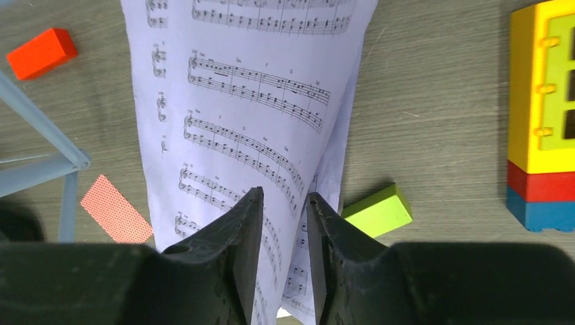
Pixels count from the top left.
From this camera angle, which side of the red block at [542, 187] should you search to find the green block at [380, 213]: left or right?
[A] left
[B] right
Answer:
[A] left
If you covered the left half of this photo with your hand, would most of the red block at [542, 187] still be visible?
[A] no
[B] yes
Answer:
[B] yes
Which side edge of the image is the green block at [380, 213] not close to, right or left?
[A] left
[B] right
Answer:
[A] left
